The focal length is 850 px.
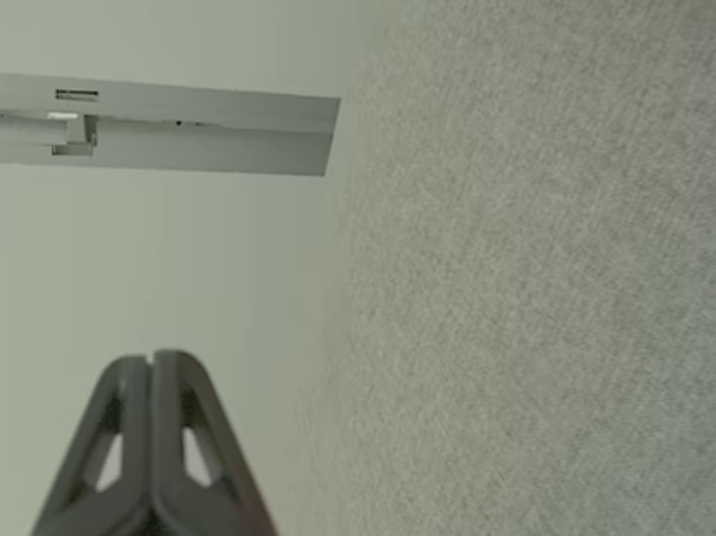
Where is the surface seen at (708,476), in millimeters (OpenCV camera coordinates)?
(68, 42, 193)

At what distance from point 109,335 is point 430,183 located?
570 mm

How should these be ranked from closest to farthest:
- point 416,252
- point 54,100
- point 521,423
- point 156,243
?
point 521,423, point 416,252, point 54,100, point 156,243

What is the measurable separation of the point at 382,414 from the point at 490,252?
9.4cm

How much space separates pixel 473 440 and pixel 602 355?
0.201 feet

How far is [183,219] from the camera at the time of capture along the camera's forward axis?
771 millimetres

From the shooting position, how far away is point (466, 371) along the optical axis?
27.6 cm

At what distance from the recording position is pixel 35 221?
0.728 metres

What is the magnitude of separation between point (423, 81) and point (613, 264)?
0.415 ft

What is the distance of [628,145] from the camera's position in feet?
0.716

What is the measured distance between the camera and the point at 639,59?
0.218 metres

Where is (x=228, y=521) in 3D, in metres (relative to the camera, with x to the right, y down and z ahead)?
(-0.011, 0.023, 0.077)

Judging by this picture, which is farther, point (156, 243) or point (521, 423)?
point (156, 243)

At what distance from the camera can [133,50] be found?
0.674 meters

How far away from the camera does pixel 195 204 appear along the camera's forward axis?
2.518ft

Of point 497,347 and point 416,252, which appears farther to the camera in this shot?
point 416,252

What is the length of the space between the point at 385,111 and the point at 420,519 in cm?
15.8

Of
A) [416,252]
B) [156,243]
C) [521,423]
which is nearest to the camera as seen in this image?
[521,423]

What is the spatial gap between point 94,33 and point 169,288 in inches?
10.03

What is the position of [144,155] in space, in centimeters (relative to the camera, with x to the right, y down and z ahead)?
(-18.2, -9.9, 72.8)

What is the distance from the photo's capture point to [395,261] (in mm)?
332

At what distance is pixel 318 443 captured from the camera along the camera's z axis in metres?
0.400

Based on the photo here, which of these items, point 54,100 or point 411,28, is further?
point 54,100
